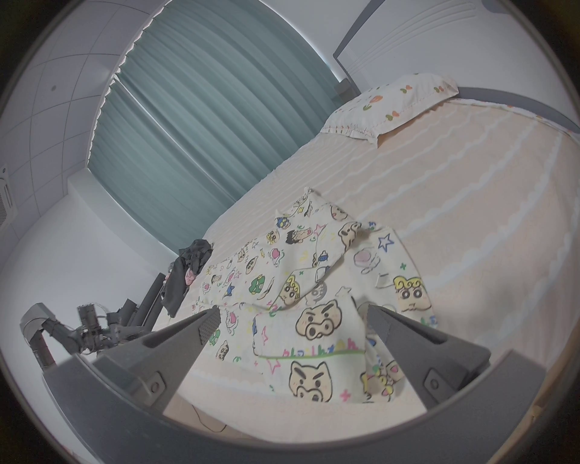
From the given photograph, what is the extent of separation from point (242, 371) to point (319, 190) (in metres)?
0.437

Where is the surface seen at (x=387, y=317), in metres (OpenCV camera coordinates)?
(0.050, 0.044, 0.066)

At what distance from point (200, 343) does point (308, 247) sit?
24.7 centimetres

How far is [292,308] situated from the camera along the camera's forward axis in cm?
21.8

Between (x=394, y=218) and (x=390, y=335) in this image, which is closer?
(x=390, y=335)

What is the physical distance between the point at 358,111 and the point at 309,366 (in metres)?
0.662

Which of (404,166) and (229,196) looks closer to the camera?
(404,166)

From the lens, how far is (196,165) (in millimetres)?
1516

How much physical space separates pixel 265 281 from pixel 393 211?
0.270 m

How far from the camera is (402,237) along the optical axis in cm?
17.6

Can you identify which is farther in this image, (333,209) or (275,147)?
(275,147)

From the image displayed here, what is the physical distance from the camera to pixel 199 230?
6.622 ft

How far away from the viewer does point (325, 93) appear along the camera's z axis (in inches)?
45.82

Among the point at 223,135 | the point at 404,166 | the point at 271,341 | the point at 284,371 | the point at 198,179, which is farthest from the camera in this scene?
the point at 198,179

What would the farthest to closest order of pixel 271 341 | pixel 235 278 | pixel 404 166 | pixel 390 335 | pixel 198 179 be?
pixel 198 179 > pixel 235 278 > pixel 404 166 > pixel 271 341 > pixel 390 335

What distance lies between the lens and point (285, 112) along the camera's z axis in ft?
4.104

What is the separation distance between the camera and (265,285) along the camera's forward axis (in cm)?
30.8

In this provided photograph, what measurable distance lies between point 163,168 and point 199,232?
97.9 cm

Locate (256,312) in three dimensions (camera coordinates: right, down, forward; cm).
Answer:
(-5.5, 13.3, 24.0)

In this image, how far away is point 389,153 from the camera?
312 millimetres

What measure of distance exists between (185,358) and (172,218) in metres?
2.446

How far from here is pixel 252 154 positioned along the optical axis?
4.844 ft

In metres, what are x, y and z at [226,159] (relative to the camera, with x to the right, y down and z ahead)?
(-0.678, -0.775, 1.497)
